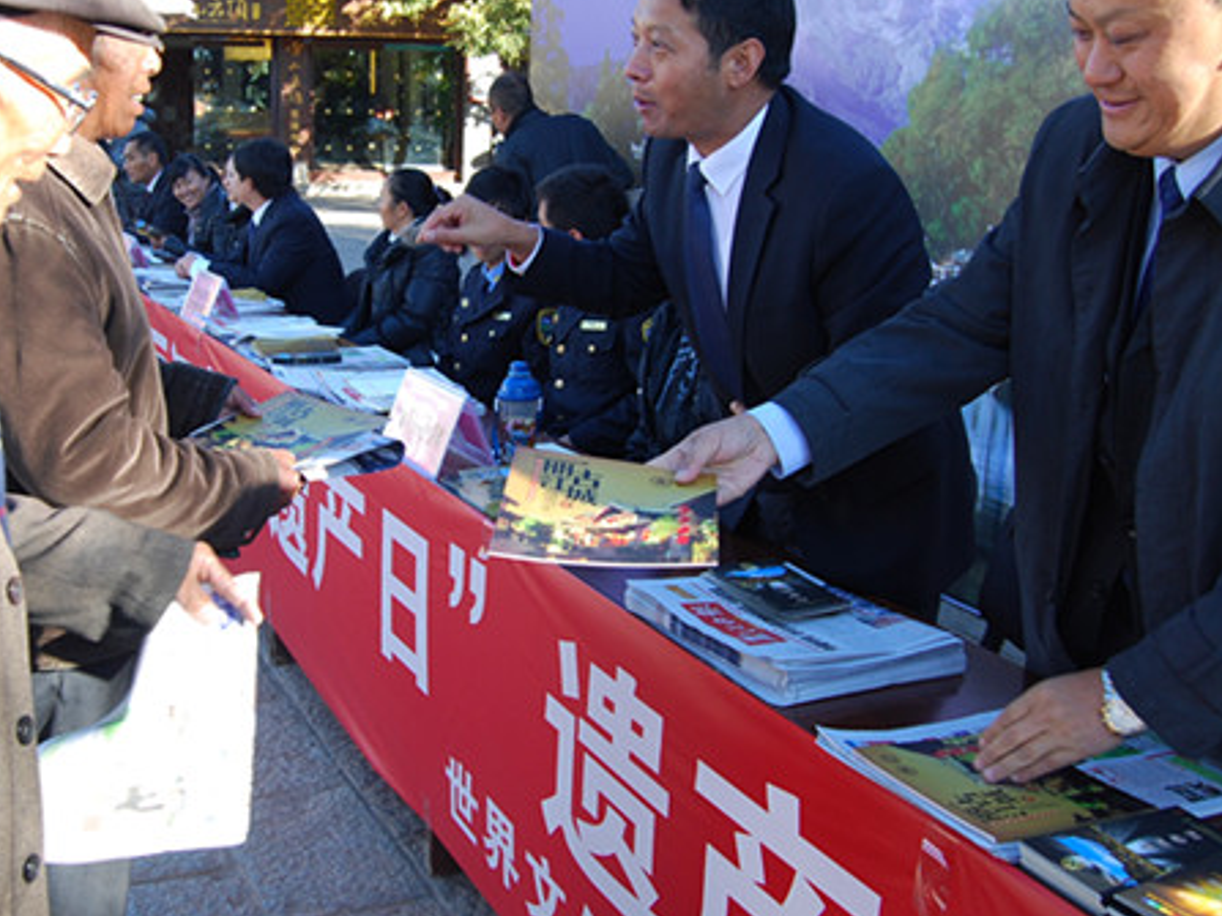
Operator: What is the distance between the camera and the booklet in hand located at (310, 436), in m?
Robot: 2.15
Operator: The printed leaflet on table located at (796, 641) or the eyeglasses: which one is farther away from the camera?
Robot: printed leaflet on table
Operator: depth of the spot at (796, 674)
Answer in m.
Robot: 1.61
